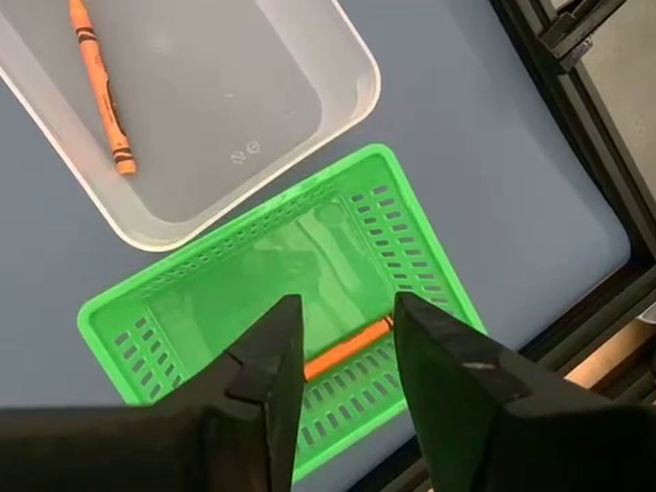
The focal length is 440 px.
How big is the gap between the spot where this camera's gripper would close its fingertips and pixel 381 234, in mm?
136

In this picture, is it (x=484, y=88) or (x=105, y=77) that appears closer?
(x=105, y=77)

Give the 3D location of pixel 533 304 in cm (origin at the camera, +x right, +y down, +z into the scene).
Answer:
(13.0, 3.7, 28.6)

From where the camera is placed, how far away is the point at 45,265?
0.219m

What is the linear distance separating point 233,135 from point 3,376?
0.564 ft

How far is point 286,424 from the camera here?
0.077 metres

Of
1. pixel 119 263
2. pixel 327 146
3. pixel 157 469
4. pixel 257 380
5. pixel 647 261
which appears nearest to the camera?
pixel 157 469

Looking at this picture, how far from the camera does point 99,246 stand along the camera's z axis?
0.737 feet

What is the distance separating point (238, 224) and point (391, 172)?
7.3 centimetres

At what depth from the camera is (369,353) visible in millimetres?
254

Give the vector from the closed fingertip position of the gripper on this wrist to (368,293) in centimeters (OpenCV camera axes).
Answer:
(1.7, 0.9, 14.9)

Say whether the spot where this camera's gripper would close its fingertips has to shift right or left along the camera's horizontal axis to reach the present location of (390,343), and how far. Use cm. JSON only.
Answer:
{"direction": "right", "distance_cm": 2.9}

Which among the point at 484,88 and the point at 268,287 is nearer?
the point at 268,287

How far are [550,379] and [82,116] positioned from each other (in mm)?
237

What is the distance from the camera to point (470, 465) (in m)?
0.068

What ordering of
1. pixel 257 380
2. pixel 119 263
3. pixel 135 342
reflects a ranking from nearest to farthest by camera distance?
pixel 257 380 < pixel 135 342 < pixel 119 263

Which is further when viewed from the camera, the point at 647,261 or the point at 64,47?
the point at 647,261

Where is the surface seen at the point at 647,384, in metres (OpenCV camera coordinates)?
(0.210, 0.092, 0.298)

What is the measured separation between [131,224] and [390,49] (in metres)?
0.174

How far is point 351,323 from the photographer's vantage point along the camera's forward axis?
0.258m

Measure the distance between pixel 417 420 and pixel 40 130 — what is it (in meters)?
0.227

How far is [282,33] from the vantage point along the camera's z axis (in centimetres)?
24.0

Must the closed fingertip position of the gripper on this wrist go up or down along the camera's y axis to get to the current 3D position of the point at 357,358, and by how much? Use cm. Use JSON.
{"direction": "down", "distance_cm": 4.5}

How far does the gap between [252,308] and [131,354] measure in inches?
2.71

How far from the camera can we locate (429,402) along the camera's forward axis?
0.083 meters

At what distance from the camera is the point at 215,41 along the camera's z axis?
23.3 cm

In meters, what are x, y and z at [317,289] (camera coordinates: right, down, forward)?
(-0.006, 0.025, 0.252)
